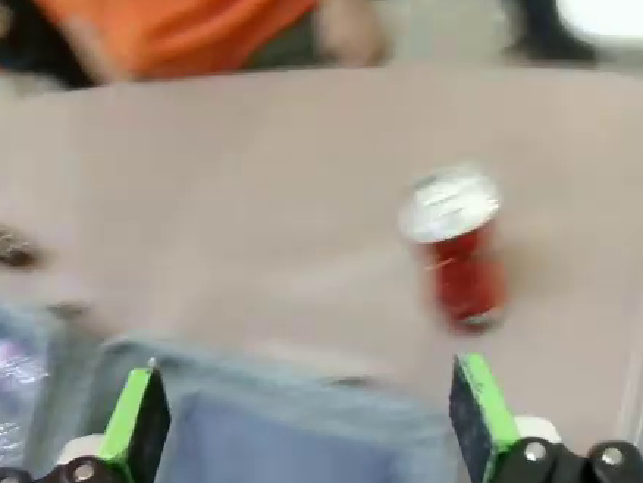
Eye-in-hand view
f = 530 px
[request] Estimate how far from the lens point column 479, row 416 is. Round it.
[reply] 11cm
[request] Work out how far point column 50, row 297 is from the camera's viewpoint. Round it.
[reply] 58cm
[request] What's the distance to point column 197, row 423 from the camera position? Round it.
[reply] 42cm
